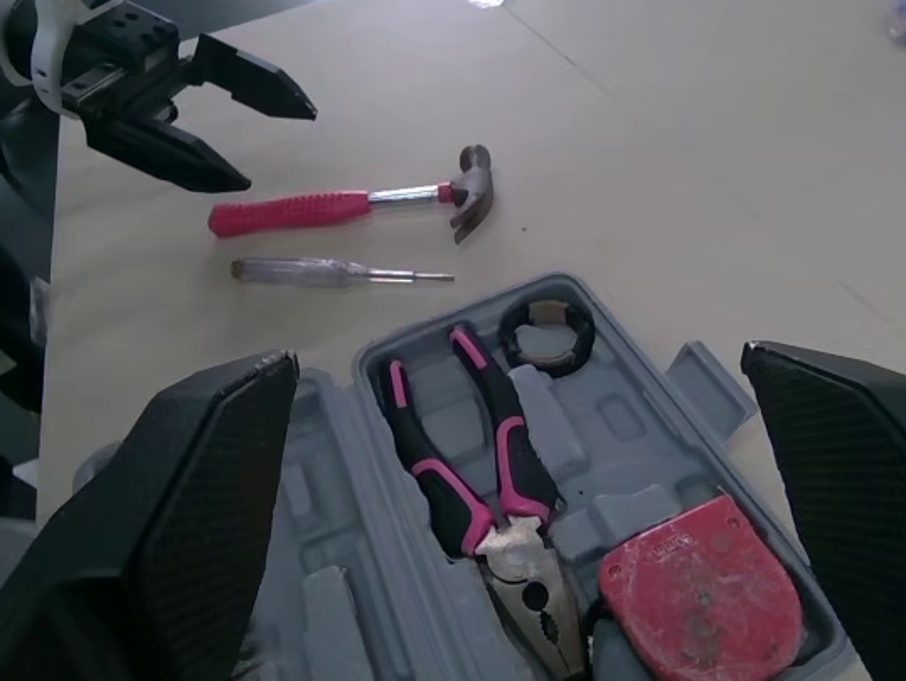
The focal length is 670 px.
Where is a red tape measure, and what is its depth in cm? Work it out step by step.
Pixel: (699, 614)
Edges: (636, 650), (777, 560)
Apparent span = sqrt((777 - 636)**2 + (650 - 560)**2) = 167 px
Physical span ~ 5.8 cm
Depth = focal length * physical span / apparent span = 670 * 5.8 / 167 = 23.3 cm
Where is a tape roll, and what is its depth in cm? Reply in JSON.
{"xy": [548, 327], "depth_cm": 32.4}
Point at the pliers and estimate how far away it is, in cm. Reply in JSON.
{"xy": [519, 461], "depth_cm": 26.1}
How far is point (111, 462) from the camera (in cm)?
6.4
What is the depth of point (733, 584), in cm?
22.3
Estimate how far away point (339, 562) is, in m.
0.25
